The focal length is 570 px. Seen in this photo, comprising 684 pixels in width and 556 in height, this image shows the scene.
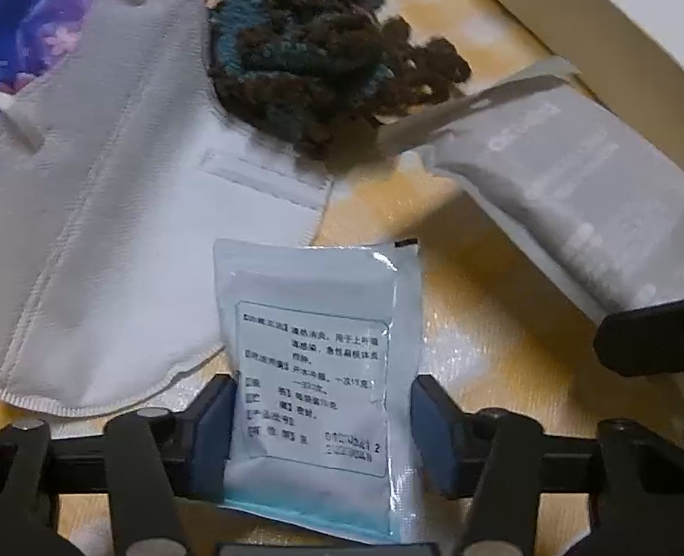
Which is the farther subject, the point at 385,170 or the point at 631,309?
the point at 385,170

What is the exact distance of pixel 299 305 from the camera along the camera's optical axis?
16.1 centimetres

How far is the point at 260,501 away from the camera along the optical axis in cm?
13.7

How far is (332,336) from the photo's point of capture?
15.8 cm

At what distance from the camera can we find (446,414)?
123 millimetres

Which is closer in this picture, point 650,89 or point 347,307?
point 347,307

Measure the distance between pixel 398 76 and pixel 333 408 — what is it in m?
0.112

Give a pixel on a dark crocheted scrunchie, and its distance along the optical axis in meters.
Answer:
(325,49), 0.174 meters

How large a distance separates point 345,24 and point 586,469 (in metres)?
0.154

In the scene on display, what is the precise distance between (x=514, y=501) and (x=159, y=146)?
15.9 cm

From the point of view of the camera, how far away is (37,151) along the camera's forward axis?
14.5 cm

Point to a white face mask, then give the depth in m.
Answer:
[96, 202], 0.166 m

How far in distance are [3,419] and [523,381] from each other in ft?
0.556

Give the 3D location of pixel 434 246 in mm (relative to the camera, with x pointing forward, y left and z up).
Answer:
(197, -32, 11)

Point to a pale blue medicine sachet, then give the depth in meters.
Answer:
[318,370], 0.154 meters

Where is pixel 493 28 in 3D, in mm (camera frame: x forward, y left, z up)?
(251, -74, 120)

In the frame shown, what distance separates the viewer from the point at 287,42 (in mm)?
177

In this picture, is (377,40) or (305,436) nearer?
(305,436)

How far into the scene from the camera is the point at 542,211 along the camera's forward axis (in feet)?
0.475

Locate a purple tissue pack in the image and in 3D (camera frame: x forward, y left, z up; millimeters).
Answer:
(20,34), at (161, 110, 83)

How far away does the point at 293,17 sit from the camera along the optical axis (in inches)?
7.33
